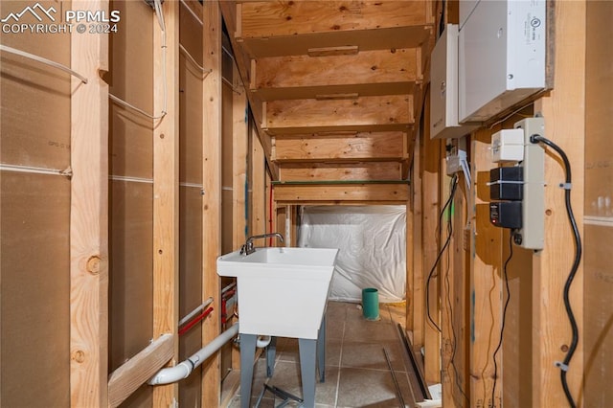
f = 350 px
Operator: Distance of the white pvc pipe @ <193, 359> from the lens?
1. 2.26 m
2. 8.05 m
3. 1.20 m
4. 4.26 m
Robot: 3.
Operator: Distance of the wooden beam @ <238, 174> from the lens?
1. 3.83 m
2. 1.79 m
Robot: 2.
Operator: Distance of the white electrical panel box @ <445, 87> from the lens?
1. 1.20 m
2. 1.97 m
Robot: 1.
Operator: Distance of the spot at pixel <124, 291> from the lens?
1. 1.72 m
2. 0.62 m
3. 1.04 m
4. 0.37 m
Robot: 3.
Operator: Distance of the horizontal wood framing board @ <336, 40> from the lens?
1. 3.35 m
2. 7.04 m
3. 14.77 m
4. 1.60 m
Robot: 4.
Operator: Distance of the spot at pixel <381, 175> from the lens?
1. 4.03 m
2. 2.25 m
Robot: 2.
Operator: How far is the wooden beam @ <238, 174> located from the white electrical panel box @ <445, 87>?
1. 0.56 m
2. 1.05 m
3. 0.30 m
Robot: 2.
